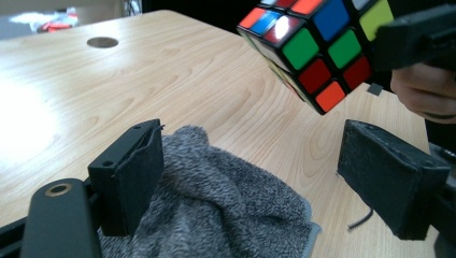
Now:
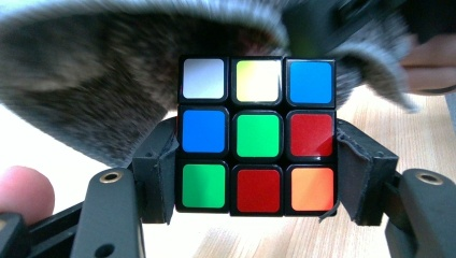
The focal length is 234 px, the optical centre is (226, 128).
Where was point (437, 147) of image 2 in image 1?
hidden
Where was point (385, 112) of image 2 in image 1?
hidden
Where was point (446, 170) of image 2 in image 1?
hidden
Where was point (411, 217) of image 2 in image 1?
on the gripper
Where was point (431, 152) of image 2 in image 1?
hidden
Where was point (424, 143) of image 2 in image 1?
hidden
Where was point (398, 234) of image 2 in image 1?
on the gripper
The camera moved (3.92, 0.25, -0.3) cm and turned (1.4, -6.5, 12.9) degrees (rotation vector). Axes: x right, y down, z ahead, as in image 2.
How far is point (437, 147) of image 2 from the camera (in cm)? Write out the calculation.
Match in image 1: hidden, so can't triangulate
Estimated depth ≈ 22.4 cm
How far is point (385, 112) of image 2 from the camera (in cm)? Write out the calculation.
Match in image 1: hidden, so can't triangulate
Estimated depth ≈ 27.3 cm
